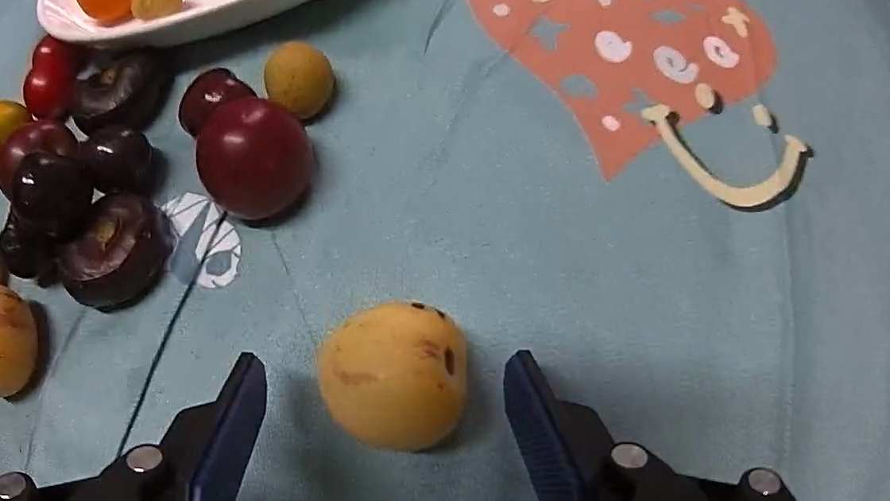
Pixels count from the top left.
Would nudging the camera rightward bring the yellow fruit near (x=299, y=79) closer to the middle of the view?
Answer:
no
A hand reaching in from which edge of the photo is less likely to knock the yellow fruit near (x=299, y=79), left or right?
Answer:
right
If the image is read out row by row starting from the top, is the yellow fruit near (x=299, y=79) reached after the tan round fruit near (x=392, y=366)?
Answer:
no
